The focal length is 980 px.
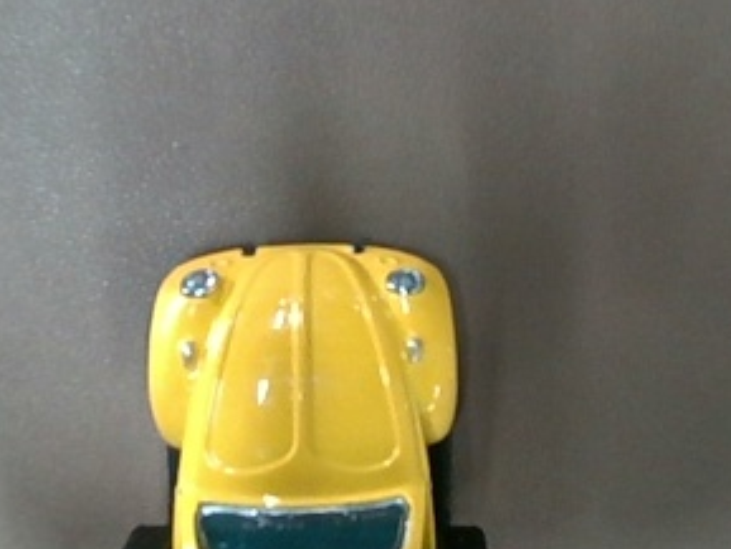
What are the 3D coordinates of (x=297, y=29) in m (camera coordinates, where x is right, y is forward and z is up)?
(-0.011, 0.159, 0.040)

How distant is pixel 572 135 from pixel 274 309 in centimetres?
5.9

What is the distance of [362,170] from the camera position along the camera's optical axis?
0.531 ft

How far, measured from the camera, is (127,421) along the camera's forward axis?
0.166 metres

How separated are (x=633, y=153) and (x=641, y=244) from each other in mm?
15

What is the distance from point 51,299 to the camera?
0.163m

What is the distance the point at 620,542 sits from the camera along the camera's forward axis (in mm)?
172

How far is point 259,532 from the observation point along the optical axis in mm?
136

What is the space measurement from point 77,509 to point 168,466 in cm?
2.1

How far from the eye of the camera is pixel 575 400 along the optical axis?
16.9 cm

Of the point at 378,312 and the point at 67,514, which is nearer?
the point at 378,312

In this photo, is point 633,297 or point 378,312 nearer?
point 378,312

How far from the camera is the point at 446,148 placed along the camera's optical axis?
0.531 feet

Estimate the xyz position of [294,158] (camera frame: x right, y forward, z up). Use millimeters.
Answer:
(-12, 161, 19)

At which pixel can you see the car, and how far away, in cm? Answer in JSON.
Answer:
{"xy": [299, 527], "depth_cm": 13.6}

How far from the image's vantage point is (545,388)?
0.168 m

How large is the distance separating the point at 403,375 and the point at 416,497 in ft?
0.057
